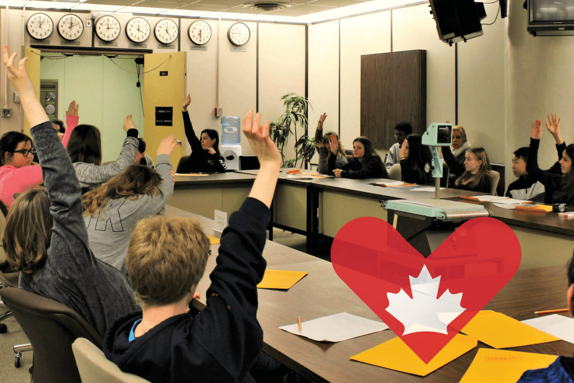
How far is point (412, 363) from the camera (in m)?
1.562
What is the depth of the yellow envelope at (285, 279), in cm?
238.7
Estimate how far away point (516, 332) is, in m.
1.738
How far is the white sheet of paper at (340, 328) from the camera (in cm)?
180.2
